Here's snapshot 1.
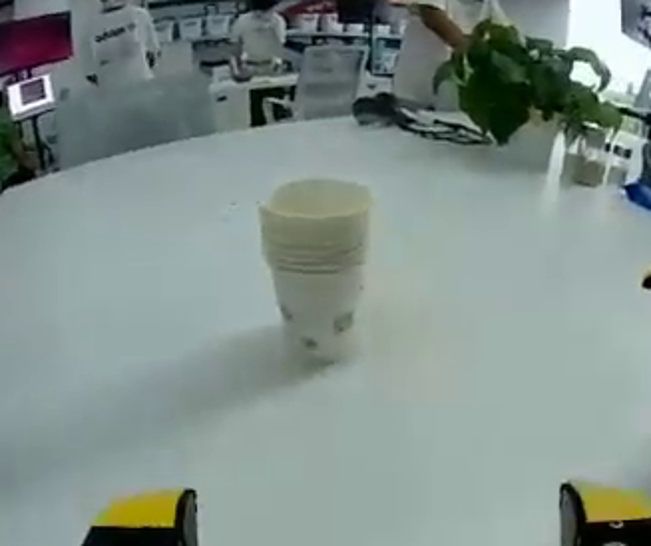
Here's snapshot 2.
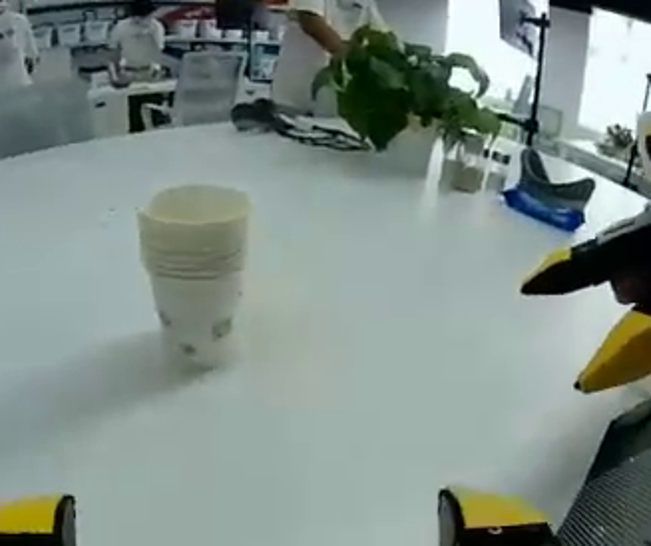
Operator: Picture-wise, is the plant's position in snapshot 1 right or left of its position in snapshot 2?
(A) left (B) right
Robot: B
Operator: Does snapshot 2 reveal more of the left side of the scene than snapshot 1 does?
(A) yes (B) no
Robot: B
